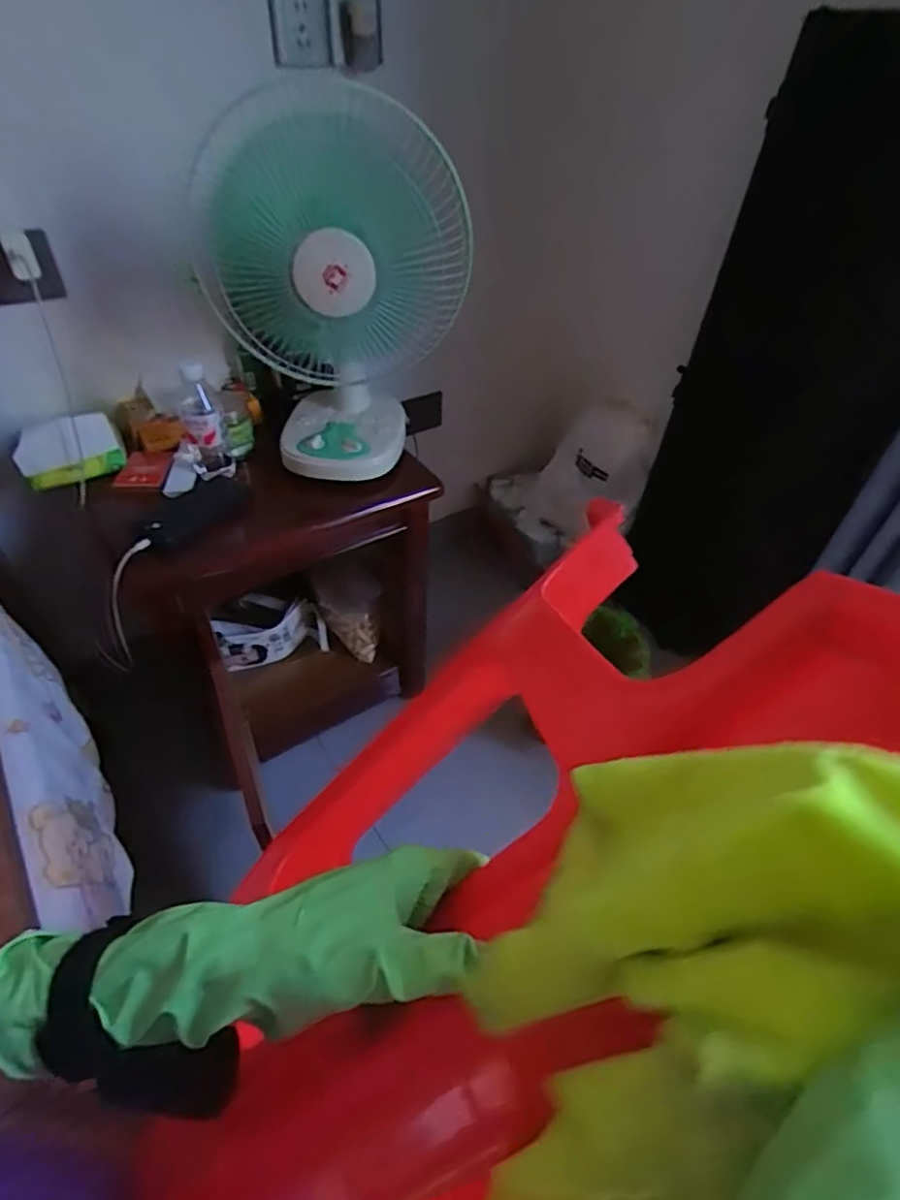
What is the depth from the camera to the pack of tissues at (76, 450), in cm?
89.0
